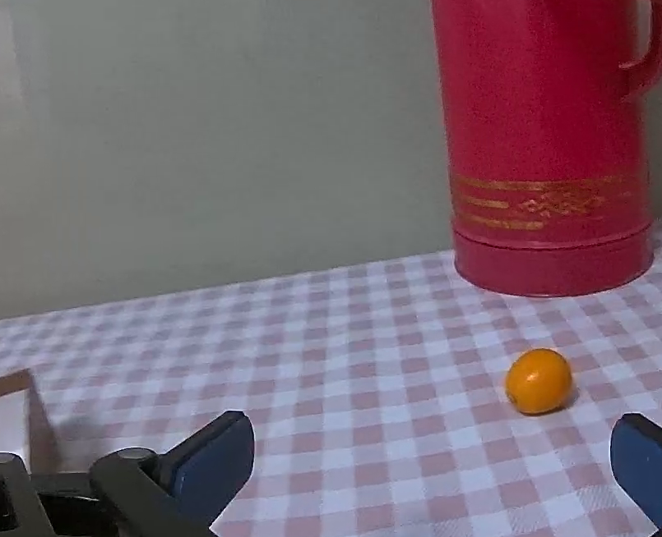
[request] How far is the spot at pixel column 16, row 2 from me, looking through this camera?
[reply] Measured from the camera, the spot at pixel column 16, row 2 is 18.8 in away.
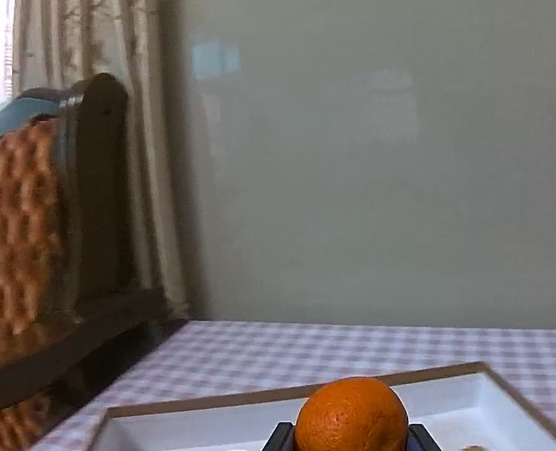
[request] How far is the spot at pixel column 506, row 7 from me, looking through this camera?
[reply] Measured from the camera, the spot at pixel column 506, row 7 is 21.1 in away.
